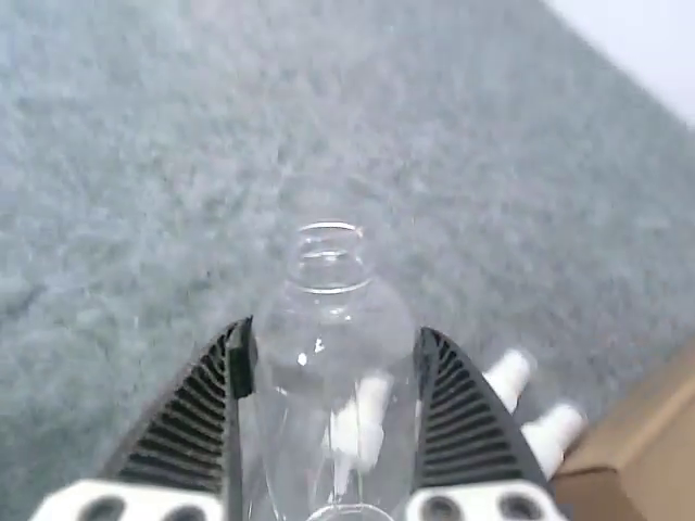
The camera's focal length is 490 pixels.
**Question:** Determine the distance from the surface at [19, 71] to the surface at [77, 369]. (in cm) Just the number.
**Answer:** 19.9

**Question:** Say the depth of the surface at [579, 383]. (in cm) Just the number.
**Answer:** 26.6

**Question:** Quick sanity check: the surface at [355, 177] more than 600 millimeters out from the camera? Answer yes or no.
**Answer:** no

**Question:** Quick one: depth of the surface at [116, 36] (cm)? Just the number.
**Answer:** 32.6

